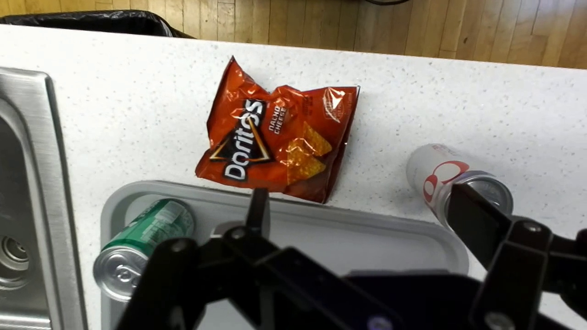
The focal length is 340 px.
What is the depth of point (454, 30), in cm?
107.3
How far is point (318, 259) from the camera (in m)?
0.394
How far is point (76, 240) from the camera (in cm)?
39.3
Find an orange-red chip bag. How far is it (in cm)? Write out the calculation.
Location: (279, 137)
Edges: (209, 115), (344, 149)
Size in pixels = √((344 − 209)² + (149 − 115)²) = 139 px
Physical size ≈ 13.2 cm
Depth = focal length × physical size ÷ size in pixels = 340 × 13.2 ÷ 139 = 32.3 cm
